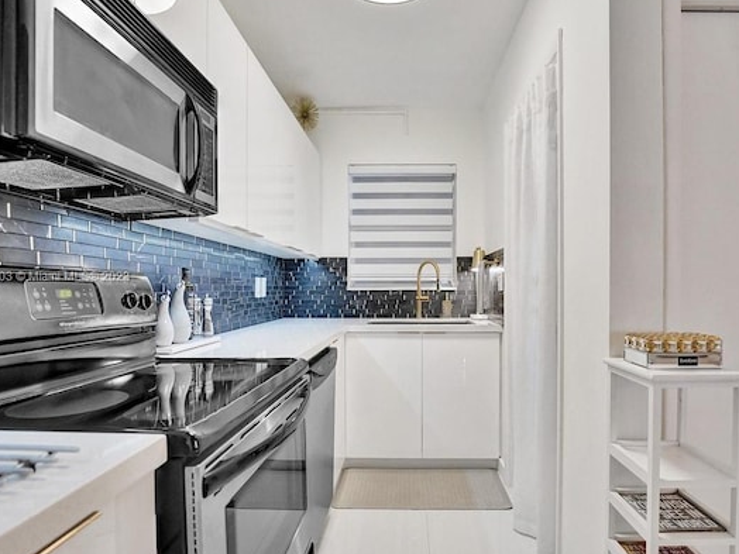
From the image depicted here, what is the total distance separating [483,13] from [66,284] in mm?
2242

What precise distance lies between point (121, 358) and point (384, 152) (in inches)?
112

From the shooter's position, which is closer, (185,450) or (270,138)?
(185,450)

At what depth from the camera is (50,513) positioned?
22.2 inches

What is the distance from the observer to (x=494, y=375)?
3.21 metres

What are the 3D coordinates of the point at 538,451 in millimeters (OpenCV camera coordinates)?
(713, 738, 2180)

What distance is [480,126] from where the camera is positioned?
3920 mm

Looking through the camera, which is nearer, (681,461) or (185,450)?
(185,450)

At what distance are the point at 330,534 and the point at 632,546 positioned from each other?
4.74 ft

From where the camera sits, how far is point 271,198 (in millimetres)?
2547

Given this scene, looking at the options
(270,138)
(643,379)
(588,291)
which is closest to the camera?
(643,379)

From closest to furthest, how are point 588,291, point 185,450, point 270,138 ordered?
point 185,450
point 588,291
point 270,138

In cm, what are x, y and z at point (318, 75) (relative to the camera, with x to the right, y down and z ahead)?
(-33, -129, 339)

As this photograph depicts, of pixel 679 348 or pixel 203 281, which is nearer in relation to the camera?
pixel 679 348

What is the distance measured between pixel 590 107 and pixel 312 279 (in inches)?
107

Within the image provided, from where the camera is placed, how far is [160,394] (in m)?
1.19

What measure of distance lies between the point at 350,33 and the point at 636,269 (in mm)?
2043

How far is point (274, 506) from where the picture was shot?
4.59 ft

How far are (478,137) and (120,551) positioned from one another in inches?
145

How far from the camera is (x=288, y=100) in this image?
3.81 m

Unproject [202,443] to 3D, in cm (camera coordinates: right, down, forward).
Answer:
(-27, 27, 86)

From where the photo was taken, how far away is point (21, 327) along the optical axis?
3.78ft

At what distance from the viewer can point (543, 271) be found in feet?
7.06
